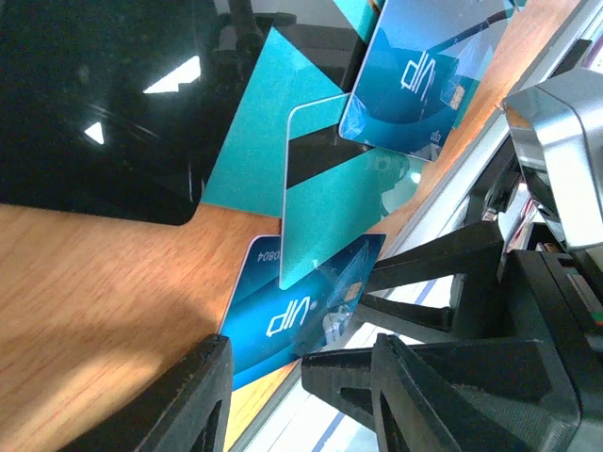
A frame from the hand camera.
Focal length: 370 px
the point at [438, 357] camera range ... 11.0cm
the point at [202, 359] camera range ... 7.7cm
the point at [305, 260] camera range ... 11.2cm
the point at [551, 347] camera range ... 10.1cm
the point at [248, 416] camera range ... 13.2cm
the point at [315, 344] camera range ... 14.8cm
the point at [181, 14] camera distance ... 5.2cm
